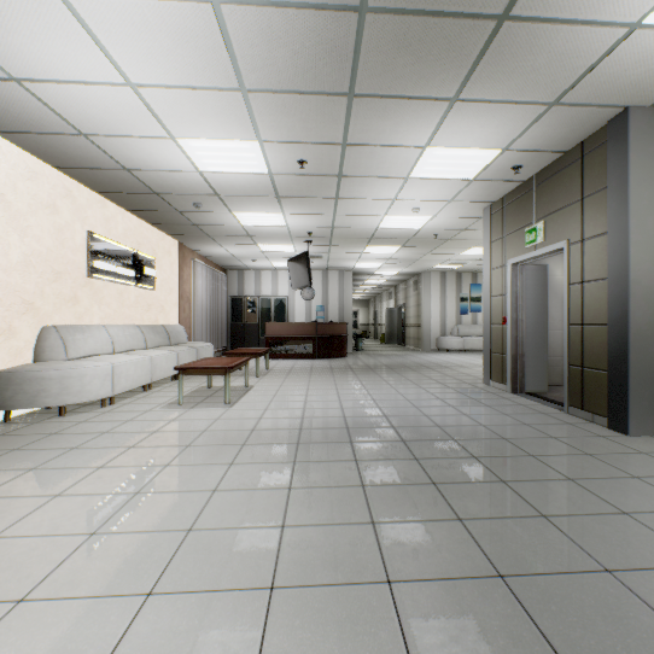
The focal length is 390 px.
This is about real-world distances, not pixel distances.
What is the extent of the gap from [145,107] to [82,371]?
3167mm

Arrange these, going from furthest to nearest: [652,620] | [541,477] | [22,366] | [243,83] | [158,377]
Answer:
1. [158,377]
2. [22,366]
3. [243,83]
4. [541,477]
5. [652,620]

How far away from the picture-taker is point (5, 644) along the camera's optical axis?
4.66 ft

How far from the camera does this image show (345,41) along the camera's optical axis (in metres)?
2.95

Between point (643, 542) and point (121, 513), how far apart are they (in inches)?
113

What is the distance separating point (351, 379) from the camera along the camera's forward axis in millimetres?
7830

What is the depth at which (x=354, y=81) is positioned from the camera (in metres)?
3.46

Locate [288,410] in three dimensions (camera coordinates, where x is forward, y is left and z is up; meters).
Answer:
(5.03, 0.48, -1.08)

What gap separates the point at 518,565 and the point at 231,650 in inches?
50.2

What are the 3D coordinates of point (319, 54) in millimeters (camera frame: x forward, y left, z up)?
(3112, 54, 2197)

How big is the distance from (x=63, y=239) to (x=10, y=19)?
3.46 metres

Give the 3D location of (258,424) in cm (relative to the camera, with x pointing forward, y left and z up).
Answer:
(438, 75, -109)

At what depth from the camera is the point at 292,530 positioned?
211 centimetres

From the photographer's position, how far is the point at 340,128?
427 centimetres

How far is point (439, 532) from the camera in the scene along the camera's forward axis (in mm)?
2041

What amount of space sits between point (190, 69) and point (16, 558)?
11.8ft

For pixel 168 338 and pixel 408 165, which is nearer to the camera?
pixel 408 165

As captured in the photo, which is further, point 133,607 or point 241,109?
point 241,109

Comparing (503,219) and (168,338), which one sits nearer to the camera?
(503,219)

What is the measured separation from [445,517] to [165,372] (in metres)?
6.18

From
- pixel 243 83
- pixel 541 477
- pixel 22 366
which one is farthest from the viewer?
pixel 22 366

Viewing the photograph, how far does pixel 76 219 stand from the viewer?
6135 mm

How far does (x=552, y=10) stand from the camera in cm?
257
